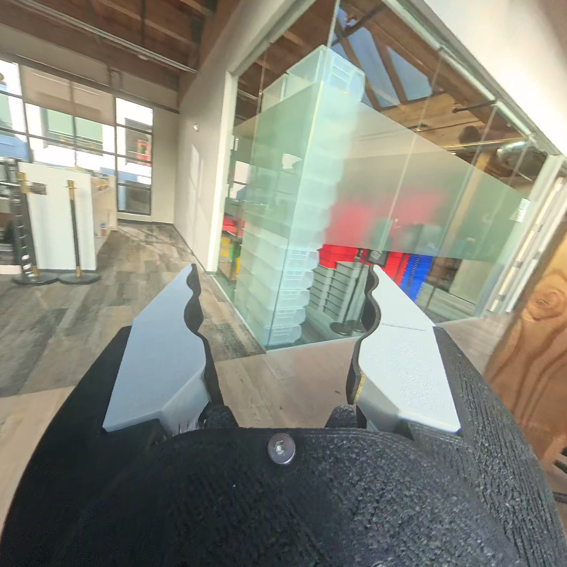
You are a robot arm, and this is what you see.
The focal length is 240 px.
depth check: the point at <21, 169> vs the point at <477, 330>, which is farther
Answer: the point at <477, 330>
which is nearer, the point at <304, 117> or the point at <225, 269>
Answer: the point at <304, 117>
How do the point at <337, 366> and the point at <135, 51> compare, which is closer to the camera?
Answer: the point at <337, 366>
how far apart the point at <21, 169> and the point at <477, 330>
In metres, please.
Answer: around 5.42 m
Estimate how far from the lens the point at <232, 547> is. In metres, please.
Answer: around 0.04 m
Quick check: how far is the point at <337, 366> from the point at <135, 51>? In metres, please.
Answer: around 5.26 m
